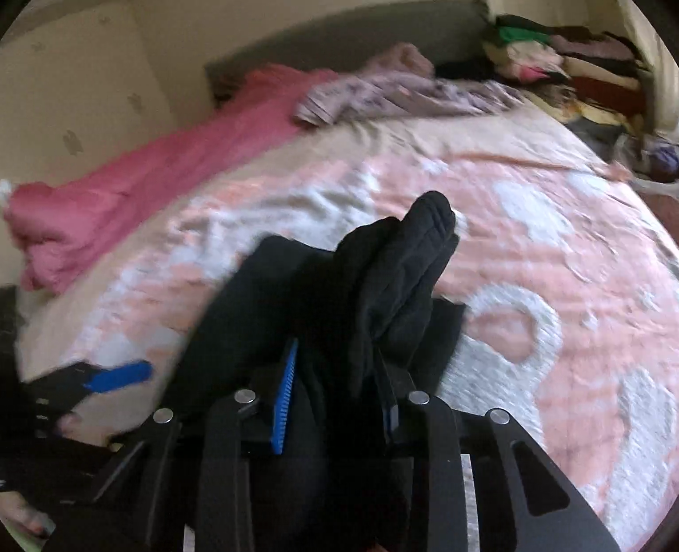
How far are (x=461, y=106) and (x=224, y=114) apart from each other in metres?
1.367

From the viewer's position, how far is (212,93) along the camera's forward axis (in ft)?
5.473

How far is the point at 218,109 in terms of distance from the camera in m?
1.638

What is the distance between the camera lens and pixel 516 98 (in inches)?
21.15

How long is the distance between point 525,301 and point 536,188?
0.719ft

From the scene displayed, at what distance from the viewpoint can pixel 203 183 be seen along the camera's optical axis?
72.3 centimetres

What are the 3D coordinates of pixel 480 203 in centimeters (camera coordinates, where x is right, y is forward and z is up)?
(17.6, 30.0, 9.0)

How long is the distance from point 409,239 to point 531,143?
0.530 m

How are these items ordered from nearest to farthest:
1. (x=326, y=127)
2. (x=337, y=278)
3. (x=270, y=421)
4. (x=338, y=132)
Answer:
(x=270, y=421) → (x=337, y=278) → (x=338, y=132) → (x=326, y=127)

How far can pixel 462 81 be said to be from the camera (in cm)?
105.9

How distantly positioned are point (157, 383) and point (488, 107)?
2.967 ft

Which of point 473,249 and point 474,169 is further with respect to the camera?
point 474,169

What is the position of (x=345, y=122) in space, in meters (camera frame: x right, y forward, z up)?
(0.023, 0.751, 0.473)

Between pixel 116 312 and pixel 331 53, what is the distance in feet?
5.887

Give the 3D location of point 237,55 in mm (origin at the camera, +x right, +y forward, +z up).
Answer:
(-763, 1460, 1684)

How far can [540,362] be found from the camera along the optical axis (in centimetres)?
14.9

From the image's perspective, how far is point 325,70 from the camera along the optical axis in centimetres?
124.6

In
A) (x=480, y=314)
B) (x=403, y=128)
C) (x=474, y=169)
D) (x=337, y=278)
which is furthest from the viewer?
(x=403, y=128)

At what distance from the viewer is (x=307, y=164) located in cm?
53.8

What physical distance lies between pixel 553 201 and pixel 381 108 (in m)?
0.592

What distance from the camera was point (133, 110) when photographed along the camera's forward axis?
5.276ft

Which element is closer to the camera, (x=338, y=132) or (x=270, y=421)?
(x=270, y=421)

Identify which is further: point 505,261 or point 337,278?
point 505,261
